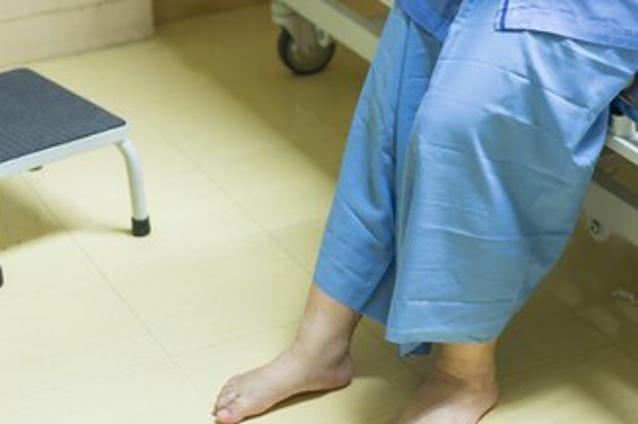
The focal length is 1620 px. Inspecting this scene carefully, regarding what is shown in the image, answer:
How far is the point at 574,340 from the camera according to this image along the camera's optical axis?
8.10 ft

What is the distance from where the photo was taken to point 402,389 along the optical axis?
93.1 inches

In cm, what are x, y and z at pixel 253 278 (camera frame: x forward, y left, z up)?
(266, 11, -11)

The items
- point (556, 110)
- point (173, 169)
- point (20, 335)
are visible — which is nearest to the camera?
point (556, 110)

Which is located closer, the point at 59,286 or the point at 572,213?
the point at 572,213

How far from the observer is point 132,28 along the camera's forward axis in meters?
3.62

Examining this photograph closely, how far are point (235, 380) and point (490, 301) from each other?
395 millimetres

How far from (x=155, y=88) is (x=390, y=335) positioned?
1.36 metres

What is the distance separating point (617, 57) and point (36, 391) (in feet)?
3.15

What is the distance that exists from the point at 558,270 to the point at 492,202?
1.87 feet

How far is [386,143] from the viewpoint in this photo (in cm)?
226

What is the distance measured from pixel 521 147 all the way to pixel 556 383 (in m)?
0.42

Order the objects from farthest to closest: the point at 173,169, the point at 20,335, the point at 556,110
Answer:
the point at 173,169 > the point at 20,335 > the point at 556,110

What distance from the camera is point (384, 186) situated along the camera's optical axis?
2.27m

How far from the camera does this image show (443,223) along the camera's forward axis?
2.14 meters

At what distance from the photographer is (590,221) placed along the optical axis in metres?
2.39

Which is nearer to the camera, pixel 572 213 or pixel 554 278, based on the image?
pixel 572 213

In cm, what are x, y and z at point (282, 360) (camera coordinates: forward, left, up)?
(233, 5, -21)

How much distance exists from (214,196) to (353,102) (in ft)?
1.61

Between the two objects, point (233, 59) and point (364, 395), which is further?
point (233, 59)

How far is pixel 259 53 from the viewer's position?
3563 mm

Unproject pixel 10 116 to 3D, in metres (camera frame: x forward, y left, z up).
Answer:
(2.72, 0.52, 0.16)

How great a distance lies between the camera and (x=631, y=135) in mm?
2152
